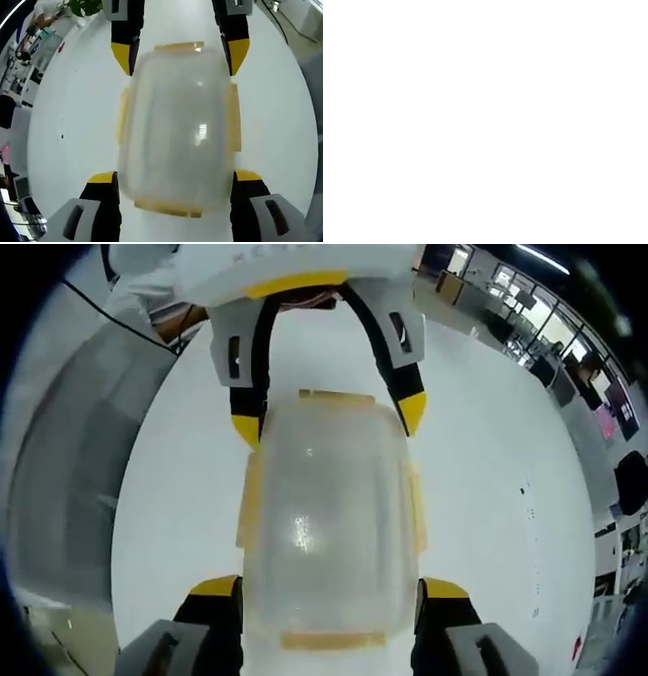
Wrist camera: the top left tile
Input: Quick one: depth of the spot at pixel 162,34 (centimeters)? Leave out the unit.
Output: 23.6
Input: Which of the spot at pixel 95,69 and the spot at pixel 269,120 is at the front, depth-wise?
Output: spot at pixel 269,120
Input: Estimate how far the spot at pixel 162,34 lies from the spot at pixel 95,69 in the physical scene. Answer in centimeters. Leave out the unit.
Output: 18.7
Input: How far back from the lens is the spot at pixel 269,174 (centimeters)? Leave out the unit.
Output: 11.8
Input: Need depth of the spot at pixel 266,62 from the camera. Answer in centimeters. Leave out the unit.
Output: 15.1
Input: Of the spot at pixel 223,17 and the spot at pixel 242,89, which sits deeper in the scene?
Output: spot at pixel 242,89
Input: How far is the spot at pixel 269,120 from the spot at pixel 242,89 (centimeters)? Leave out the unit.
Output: 6.5
